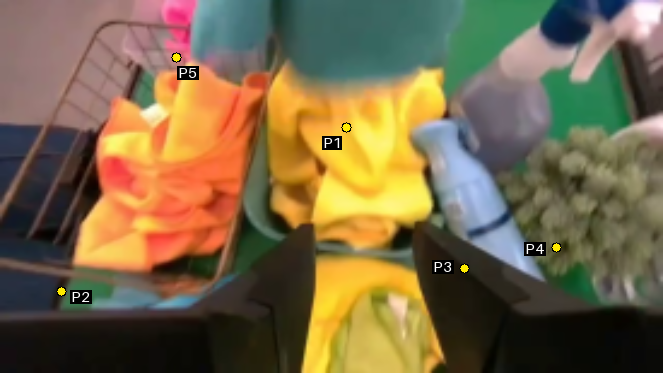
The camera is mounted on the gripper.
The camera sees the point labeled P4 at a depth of 323 mm.
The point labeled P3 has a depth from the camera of 72 mm.
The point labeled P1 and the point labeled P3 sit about 258 mm from each other.
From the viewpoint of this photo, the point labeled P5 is 451 mm away.
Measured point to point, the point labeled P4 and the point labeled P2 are 554 mm apart.
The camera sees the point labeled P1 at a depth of 319 mm.
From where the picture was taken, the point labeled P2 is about 403 mm away.
